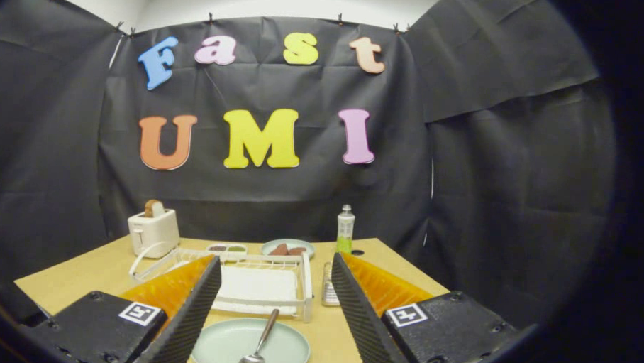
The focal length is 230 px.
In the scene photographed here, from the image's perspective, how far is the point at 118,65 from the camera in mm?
700

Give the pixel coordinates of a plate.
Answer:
[218, 347]

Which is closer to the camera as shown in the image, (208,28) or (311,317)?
(311,317)

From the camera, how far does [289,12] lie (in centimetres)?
96.7

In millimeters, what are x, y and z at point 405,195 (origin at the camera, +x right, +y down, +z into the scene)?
(420, 84, 1092)

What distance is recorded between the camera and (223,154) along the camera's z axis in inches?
36.66

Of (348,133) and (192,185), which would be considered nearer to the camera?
(192,185)

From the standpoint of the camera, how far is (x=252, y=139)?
0.96m

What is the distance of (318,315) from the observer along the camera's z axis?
388mm

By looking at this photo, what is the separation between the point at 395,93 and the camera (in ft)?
3.55

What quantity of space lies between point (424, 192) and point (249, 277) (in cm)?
94.6

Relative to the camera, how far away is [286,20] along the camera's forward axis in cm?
96.5

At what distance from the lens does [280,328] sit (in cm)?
31.4

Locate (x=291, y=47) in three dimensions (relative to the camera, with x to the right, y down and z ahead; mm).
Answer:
(-124, -785, 981)

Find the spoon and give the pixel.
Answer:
[254, 359]

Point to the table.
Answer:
(104, 271)

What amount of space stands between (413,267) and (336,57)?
3.689 ft

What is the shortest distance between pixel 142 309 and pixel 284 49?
4.082 ft

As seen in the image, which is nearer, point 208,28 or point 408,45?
point 208,28

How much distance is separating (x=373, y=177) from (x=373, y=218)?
219 mm
